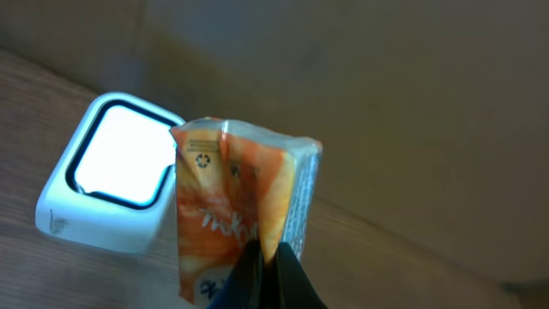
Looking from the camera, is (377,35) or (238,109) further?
(238,109)

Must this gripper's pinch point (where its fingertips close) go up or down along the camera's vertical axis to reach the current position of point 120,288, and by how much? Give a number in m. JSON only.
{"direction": "down", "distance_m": 0.090}

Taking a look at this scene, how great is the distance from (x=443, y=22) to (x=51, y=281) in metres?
0.390

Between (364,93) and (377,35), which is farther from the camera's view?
(364,93)

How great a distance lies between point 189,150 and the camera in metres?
0.104

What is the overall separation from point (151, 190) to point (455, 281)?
1.789 ft

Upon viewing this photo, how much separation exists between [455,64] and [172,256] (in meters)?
0.330

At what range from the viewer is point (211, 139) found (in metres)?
0.100

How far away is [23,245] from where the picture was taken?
23.5 cm

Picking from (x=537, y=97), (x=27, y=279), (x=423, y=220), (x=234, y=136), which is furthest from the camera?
(x=423, y=220)

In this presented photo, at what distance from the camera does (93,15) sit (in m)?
0.271

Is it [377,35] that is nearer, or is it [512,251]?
[377,35]

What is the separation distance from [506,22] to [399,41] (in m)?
0.077

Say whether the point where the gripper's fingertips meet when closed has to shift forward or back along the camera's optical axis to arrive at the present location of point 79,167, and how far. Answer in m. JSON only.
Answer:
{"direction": "forward", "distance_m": 0.125}

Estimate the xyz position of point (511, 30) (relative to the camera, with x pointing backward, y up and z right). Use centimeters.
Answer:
(-21.9, 9.8, 19.0)

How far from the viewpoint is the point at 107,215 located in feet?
0.736

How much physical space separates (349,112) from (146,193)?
0.222 m

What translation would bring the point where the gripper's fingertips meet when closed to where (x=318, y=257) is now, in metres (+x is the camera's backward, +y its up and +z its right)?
(-0.283, -0.106, 0.063)

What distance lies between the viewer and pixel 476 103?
0.272 m

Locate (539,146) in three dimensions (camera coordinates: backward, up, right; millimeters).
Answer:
(-296, 8, 287)

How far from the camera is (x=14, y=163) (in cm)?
25.8

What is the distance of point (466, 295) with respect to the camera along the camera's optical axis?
1.629ft

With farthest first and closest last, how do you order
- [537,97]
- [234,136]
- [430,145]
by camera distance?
[430,145] → [537,97] → [234,136]

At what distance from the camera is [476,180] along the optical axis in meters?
0.353

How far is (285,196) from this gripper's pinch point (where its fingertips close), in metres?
0.023

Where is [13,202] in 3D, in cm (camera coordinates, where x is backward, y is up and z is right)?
(-24.4, -4.4, -22.9)

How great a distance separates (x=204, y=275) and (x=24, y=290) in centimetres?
21.4
